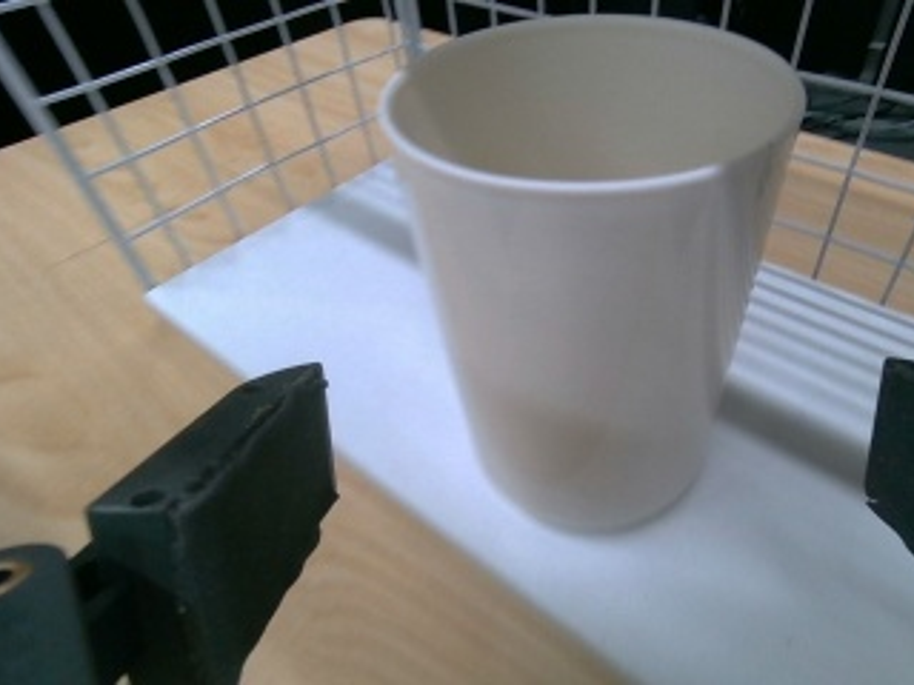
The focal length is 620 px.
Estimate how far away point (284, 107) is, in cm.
38.7
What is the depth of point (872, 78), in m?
1.754
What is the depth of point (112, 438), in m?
0.208
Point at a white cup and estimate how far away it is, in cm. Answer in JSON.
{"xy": [592, 132], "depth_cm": 14.2}
